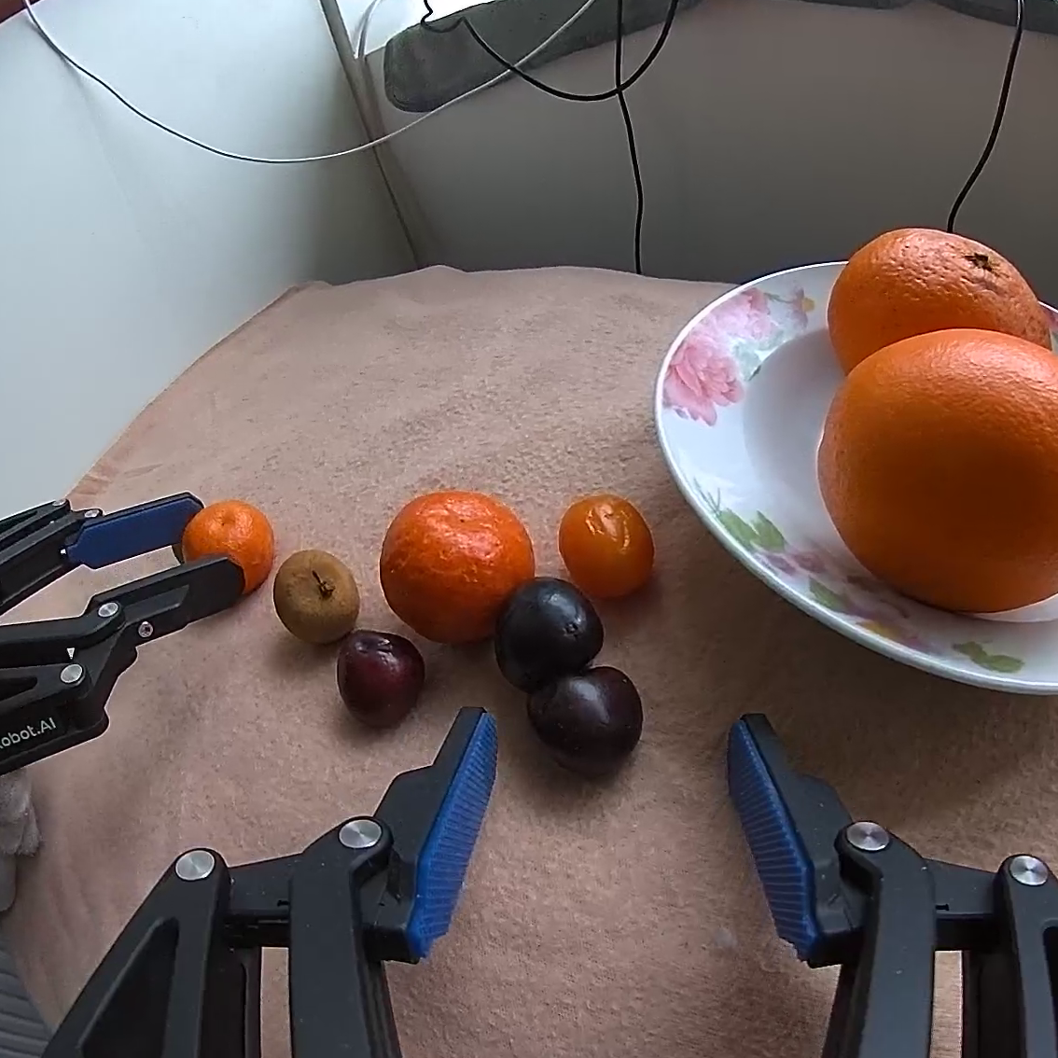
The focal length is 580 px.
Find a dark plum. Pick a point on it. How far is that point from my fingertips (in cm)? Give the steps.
Where the fingertips would meet: pixel (610, 738), depth ~ 12.9 cm
Dark plum: pixel (590, 716), depth ~ 11.5 cm
Ahead = object depth - fingertip depth = 11.5 - 12.9 = -1.4 cm
Right of the fingertips ~ -0.4 cm
Down from the fingertips ~ -0.9 cm
Total distance = sqrt(ahead**2 + right**2 + down**2) = sqrt((-1.4)**2 + (-0.4)**2 + (-0.9)**2) = 1.7 cm
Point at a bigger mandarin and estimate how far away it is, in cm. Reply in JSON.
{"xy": [973, 459], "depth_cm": 8.7}
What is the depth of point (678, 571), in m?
0.153
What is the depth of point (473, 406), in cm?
21.8
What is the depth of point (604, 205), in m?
0.368
